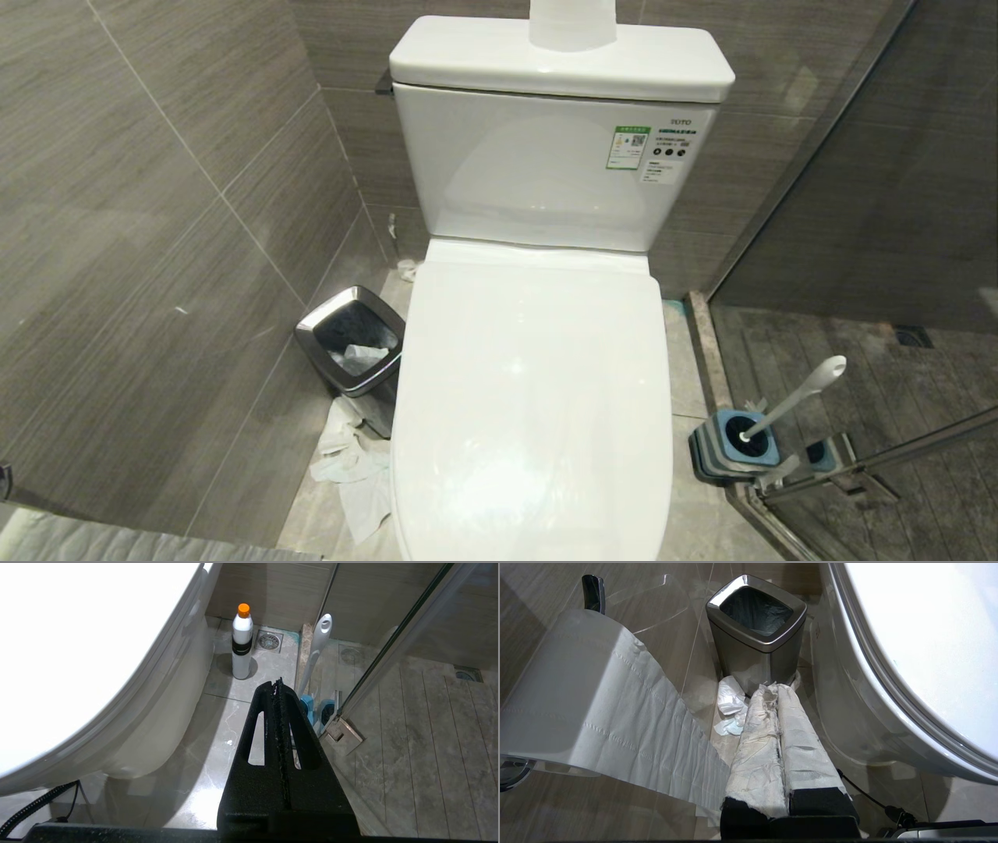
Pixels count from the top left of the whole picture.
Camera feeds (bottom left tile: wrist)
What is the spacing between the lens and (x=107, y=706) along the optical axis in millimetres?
342

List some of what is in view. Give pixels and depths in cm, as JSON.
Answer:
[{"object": "floor drain", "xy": [269, 641], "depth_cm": 95.5}]

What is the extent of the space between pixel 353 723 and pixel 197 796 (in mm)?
464

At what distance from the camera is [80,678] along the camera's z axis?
1.185ft

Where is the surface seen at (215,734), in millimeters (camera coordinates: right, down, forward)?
(-103, 97, 773)

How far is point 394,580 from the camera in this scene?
70.3cm

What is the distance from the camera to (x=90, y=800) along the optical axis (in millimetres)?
673

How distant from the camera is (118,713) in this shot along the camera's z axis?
0.352 metres

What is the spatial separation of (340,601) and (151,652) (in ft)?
2.054

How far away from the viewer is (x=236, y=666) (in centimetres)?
82.3

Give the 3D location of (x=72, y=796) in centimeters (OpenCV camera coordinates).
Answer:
(-48.0, 25.5, 67.6)

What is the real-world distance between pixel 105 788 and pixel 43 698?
1.429ft

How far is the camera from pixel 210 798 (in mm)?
684

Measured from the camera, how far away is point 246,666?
82.4cm

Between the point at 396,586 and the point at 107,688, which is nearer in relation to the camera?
the point at 107,688

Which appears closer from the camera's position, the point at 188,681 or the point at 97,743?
the point at 97,743

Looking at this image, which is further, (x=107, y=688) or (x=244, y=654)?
(x=244, y=654)

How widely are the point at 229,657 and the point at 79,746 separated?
64.4 cm
